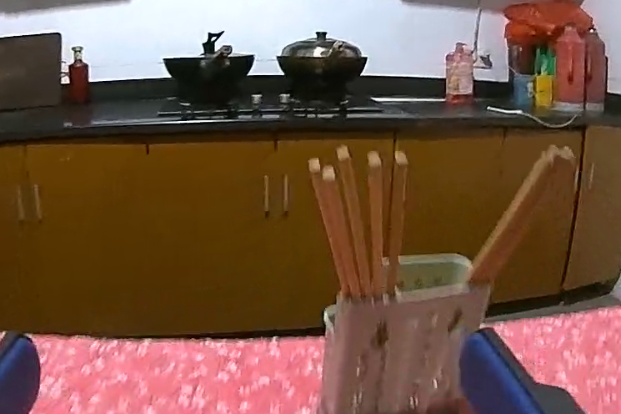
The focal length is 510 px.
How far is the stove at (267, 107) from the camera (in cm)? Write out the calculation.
Physical span ≈ 79.1 cm
Endpoints: (158, 107), (384, 107)
Span in the image = 384 − 158 = 226 px
Depth = focal length × physical span / span in the image = 510 × 79.1 / 226 = 178.5 cm
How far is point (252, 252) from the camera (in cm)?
161.7
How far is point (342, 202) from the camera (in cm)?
31.3
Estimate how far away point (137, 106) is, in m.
1.780
